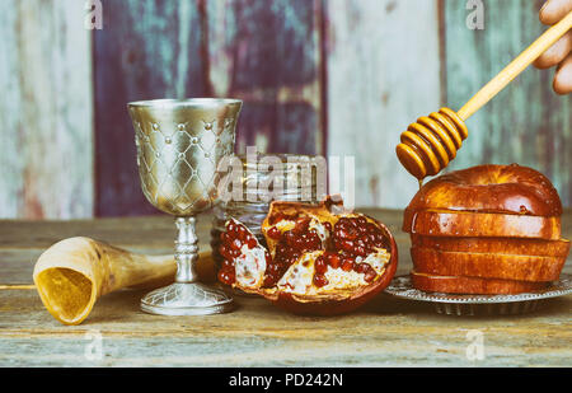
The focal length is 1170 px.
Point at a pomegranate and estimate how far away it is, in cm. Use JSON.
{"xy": [310, 258], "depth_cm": 70.9}
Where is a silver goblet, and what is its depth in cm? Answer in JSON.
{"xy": [184, 185], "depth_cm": 71.9}
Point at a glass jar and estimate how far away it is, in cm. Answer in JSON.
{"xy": [268, 190], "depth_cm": 76.9}
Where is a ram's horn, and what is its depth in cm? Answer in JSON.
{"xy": [94, 275], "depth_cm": 69.4}
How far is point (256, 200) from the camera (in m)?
0.771
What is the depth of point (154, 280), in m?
0.780
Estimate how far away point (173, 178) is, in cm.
71.9
